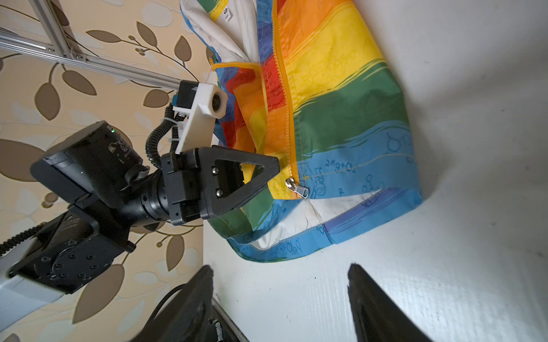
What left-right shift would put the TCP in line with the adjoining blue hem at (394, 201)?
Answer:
Right: 8.7 centimeters.
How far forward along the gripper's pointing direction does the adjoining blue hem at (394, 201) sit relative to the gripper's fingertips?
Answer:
Approximately 5.5 centimeters.
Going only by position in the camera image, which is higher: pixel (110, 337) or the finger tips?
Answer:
The finger tips.
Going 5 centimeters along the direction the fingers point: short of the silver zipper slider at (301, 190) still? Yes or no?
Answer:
Yes.
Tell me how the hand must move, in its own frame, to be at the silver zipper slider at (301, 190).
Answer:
Right: 2.3 centimeters, down: 2.0 centimeters, forward: 10.1 centimeters.
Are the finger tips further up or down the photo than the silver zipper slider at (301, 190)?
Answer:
Down.
